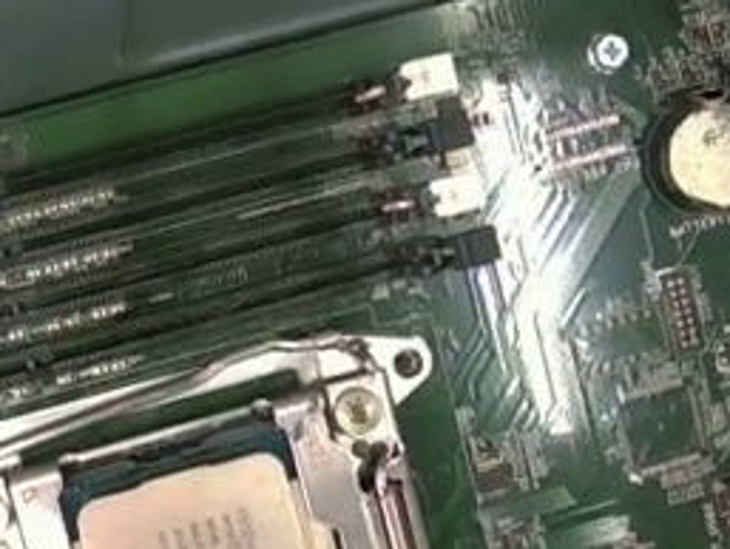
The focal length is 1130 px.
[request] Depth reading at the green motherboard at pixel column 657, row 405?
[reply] 230 mm
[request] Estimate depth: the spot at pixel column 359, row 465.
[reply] 210 mm
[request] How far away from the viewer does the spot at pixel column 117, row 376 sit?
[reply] 204 mm
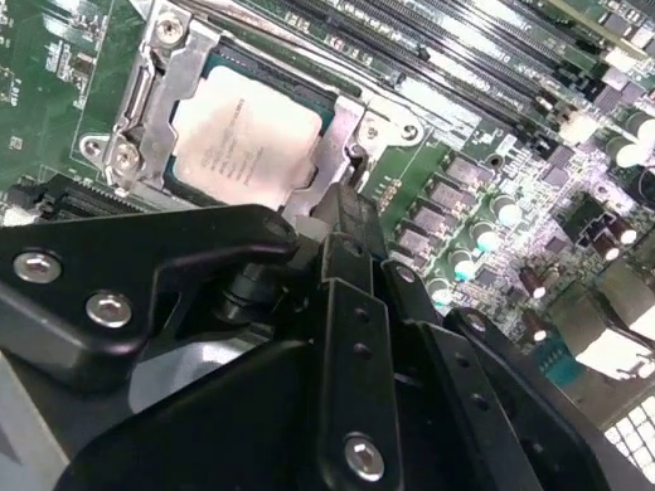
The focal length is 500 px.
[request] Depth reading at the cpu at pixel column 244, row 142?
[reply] 164 mm
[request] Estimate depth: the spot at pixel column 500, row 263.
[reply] 198 mm
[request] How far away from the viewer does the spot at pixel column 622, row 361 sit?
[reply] 185 mm
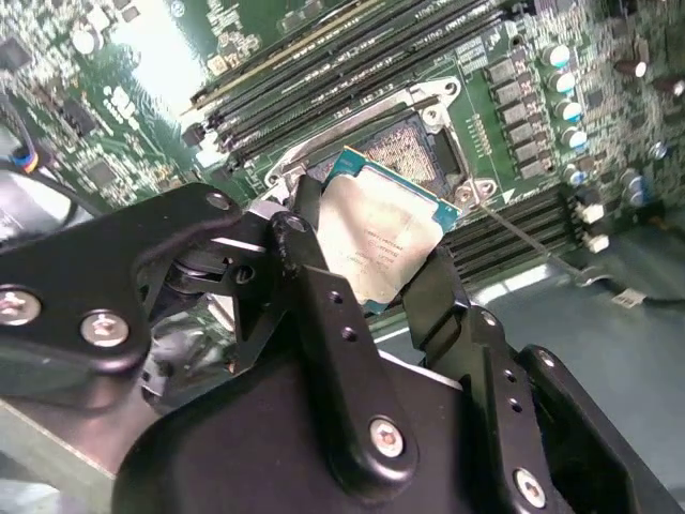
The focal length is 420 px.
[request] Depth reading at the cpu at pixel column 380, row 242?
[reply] 143 mm
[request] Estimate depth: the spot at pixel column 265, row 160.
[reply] 209 mm
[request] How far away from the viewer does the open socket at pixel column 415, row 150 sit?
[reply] 204 mm
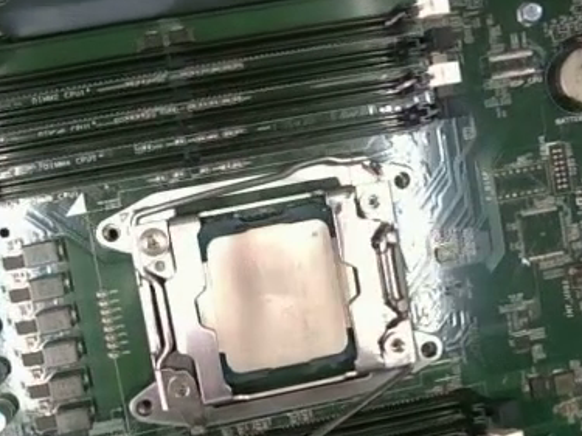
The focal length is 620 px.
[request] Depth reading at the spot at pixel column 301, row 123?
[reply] 199 mm
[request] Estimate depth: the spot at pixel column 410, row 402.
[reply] 208 mm
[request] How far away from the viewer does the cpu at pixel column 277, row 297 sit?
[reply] 191 mm
